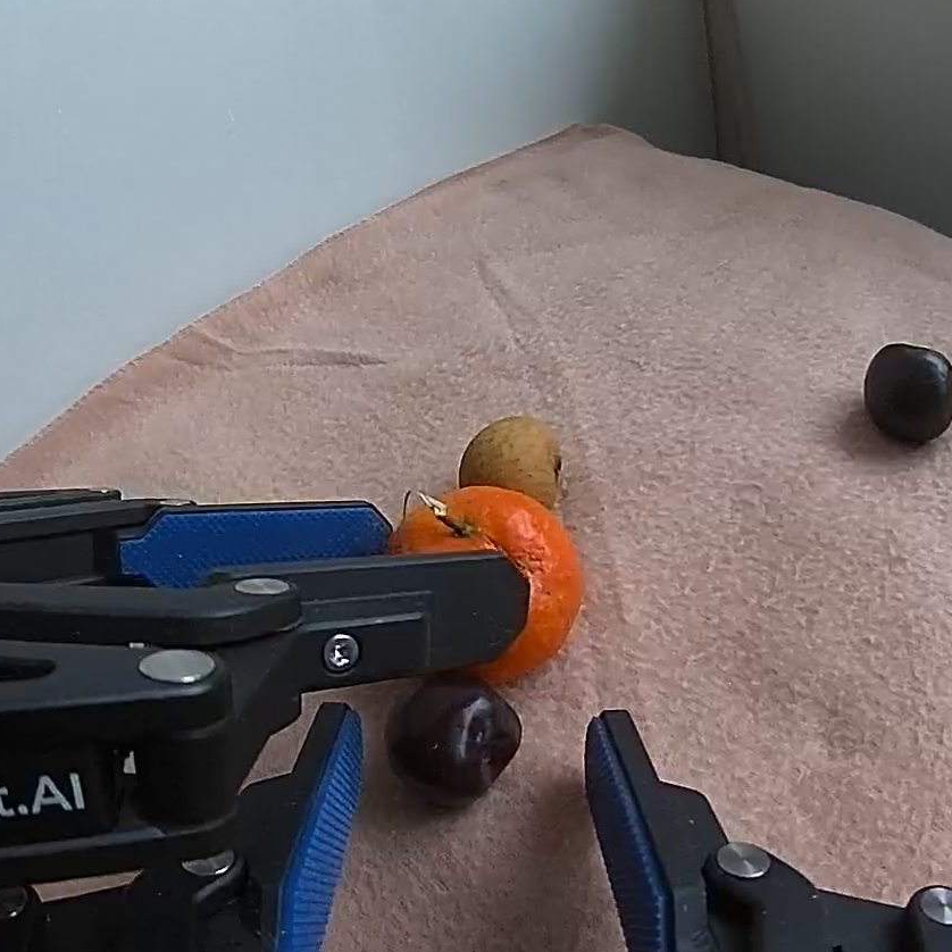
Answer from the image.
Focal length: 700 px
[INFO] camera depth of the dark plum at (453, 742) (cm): 11.9
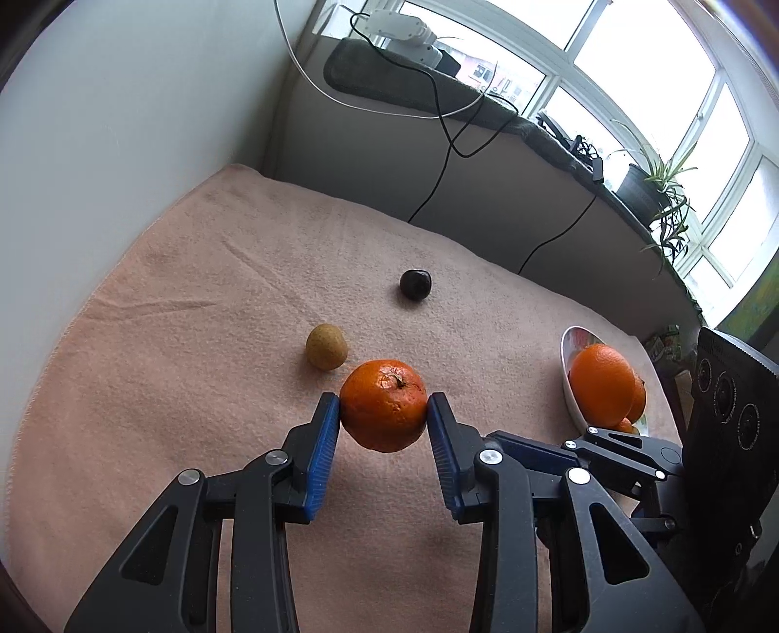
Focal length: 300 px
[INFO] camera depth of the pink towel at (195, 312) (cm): 16.3
